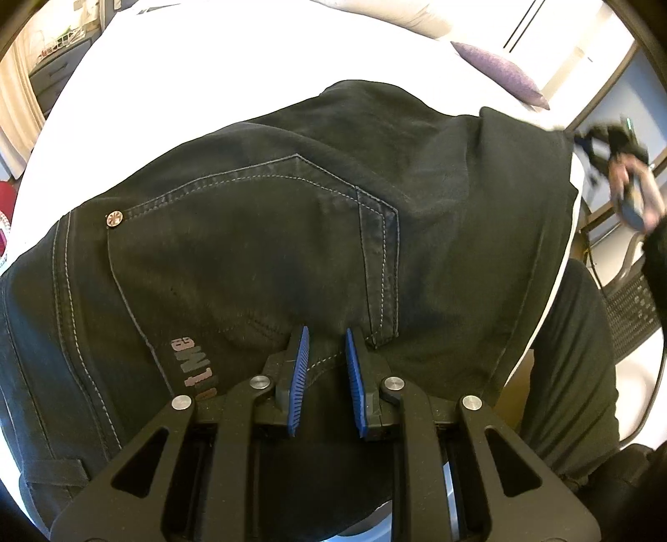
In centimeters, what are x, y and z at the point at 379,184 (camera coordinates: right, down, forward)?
(3.9, -6.2, 17.9)

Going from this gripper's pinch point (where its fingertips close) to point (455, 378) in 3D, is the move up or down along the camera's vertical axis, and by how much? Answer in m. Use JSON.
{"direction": "down", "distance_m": 0.035}

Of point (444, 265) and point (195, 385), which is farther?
point (444, 265)

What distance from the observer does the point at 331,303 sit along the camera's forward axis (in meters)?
0.15

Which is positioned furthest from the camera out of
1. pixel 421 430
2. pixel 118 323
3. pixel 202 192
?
pixel 202 192

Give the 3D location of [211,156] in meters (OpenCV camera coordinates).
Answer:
(-0.087, -0.087, 0.170)

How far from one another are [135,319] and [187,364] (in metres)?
0.04

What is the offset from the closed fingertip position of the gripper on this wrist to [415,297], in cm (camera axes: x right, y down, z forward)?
(5.7, -1.8, 2.4)

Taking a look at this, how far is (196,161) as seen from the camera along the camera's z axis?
0.17 metres

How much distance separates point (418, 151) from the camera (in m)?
0.21

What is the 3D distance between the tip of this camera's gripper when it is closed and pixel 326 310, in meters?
0.02

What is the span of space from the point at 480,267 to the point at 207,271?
183 millimetres

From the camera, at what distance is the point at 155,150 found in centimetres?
16.0

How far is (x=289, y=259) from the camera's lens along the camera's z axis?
15.1 cm

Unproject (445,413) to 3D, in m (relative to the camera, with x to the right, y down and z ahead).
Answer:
(0.039, 0.047, 0.069)

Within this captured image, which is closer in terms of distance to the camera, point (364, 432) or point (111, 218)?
point (364, 432)

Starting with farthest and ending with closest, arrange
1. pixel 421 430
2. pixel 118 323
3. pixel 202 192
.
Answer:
pixel 202 192 > pixel 118 323 > pixel 421 430

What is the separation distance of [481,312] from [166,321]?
198 millimetres

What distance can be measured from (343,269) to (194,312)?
0.298 feet

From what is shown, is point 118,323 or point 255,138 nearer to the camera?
point 118,323

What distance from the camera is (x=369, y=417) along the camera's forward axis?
0.07 m

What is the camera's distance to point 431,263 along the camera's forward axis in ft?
0.53

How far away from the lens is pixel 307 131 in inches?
7.82

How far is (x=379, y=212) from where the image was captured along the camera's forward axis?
171 mm

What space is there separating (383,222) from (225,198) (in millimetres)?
107

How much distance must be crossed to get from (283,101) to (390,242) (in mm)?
180

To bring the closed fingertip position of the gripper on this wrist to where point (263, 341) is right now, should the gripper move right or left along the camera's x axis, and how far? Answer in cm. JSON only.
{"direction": "left", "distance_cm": 3.3}
